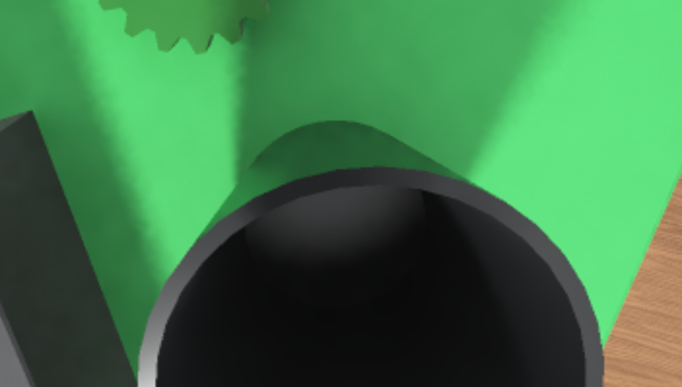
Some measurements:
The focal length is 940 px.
How far away does the cup seen at <377, 333> sit from the point where this was shot in millimeters?
Answer: 243
From where this photo was taken, how far away is pixel <191, 34> in millimeters?
Answer: 220
Say whether pixel <535, 347> sits closer to the lens than pixel <622, 325> does. (yes/no)
Answer: Yes
From where this photo was taken, how far away is pixel <465, 111> in millimeters?
Answer: 252
Compute the depth of pixel <228, 65> in camera coordinates. In millimeters, please.
Answer: 245
From this vantage point, how far off is pixel <370, 226> in millimeters?
Answer: 254
